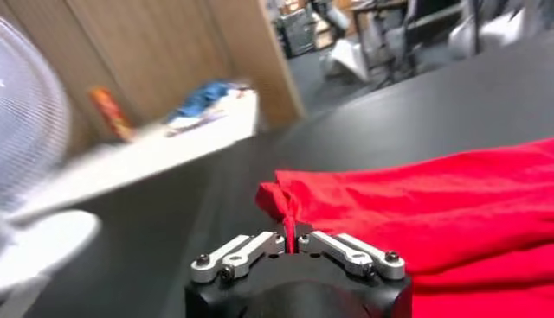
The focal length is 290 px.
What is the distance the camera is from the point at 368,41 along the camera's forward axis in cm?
326.6

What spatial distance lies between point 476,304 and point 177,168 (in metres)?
0.535

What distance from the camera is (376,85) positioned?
288.5cm

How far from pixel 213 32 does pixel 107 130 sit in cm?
66.4

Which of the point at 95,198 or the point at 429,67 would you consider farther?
the point at 429,67

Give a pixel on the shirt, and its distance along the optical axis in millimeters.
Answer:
(433,207), 256 millimeters

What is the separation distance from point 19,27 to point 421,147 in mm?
1474

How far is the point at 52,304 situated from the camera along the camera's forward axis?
13.91 inches

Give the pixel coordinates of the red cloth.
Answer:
[288,226]

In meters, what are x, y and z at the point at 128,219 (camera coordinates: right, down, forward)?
(-0.253, 0.101, 0.480)

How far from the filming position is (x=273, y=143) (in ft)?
1.715

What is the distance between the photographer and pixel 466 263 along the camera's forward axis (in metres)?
0.232

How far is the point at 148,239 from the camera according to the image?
40.0cm

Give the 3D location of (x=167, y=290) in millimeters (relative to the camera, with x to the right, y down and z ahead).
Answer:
(-117, 139, 299)

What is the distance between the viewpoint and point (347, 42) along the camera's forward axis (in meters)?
3.232

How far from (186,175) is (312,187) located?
0.333 m

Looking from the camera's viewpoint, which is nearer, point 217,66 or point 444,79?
point 444,79

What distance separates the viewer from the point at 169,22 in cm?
119.7

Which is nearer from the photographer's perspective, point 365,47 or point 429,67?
point 429,67
